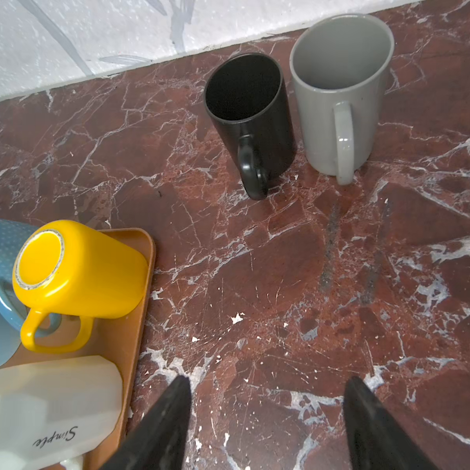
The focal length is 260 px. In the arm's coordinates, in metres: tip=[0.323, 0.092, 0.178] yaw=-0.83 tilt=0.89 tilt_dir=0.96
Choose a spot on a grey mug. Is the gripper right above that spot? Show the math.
Grey mug: at (342, 53)
Going straight down, the gripper lands at: (307, 367)
Gap right in the picture: about 0.059 m
Gap up in the picture: about 0.251 m
Picture right, in the arm's axes = (cos(yaw), sin(yaw)) = (cos(-0.83), sin(-0.83)) = (0.675, -0.738)
Picture up, in the arm's axes = (-sin(yaw), cos(yaw)) = (0.738, 0.675)
Move = gap right * picture right + gap up * picture up = 0.059 * (0.675, -0.738) + 0.251 * (0.738, 0.675) = (0.225, 0.126) m
Target = tip + move = (0.323, 0.092) + (0.225, 0.126) = (0.548, 0.218) m
Length of the move = sqrt(0.225^2 + 0.126^2) = 0.258 m
Lined up (within 0.02 m)? 0.258 >= 0.02, so no
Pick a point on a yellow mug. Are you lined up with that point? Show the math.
Yellow mug: at (81, 275)
Going straight down, the gripper lands at: (307, 367)
Gap right in the picture: about -0.187 m
Gap up in the picture: about 0.072 m
Picture right, in the arm's axes = (cos(yaw), sin(yaw)) = (cos(-0.83), sin(-0.83)) = (0.675, -0.738)
Picture up, in the arm's axes = (-sin(yaw), cos(yaw)) = (0.738, 0.675)
Move = gap right * picture right + gap up * picture up = -0.187 * (0.675, -0.738) + 0.072 * (0.738, 0.675) = (-0.073, 0.187) m
Target = tip + move = (0.323, 0.092) + (-0.073, 0.187) = (0.250, 0.279) m
Length of the move = sqrt((-0.073)^2 + 0.187^2) = 0.201 m
Lined up (within 0.02 m)? 0.201 >= 0.02, so no
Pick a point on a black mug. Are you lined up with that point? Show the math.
Black mug: at (245, 100)
Going straight down, the gripper lands at: (307, 367)
Gap right in the picture: about -0.045 m
Gap up in the picture: about 0.256 m
Picture right, in the arm's axes = (cos(yaw), sin(yaw)) = (cos(-0.83), sin(-0.83)) = (0.675, -0.738)
Picture up, in the arm's axes = (-sin(yaw), cos(yaw)) = (0.738, 0.675)
Move = gap right * picture right + gap up * picture up = -0.045 * (0.675, -0.738) + 0.256 * (0.738, 0.675) = (0.159, 0.206) m
Target = tip + move = (0.323, 0.092) + (0.159, 0.206) = (0.482, 0.298) m
Length of the move = sqrt(0.159^2 + 0.206^2) = 0.260 m
Lined up (within 0.02 m)? 0.260 >= 0.02, so no
